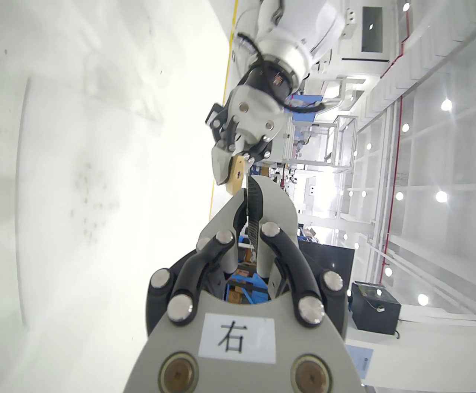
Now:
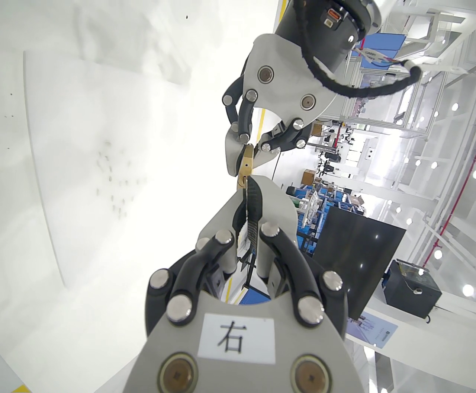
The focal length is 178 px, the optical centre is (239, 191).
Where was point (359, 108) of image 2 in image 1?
[296, 152]
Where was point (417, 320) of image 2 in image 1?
[388, 339]
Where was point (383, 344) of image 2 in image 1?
[365, 373]
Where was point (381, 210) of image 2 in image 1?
[331, 239]
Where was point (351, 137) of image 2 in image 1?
[294, 177]
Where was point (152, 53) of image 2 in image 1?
[134, 96]
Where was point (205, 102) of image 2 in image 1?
[175, 139]
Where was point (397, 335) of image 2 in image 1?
[374, 359]
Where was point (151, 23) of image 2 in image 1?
[135, 73]
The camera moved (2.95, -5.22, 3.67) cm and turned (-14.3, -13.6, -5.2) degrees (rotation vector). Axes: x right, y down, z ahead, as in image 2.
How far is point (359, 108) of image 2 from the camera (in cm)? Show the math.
Match in image 1: (296, 152)
Lens distortion: too large to triangulate
Depth by eye ≈ 291.2 cm
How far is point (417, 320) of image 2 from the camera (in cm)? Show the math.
Match in image 1: (388, 339)
Lens distortion: too large to triangulate
Depth by eye ≈ 251.5 cm
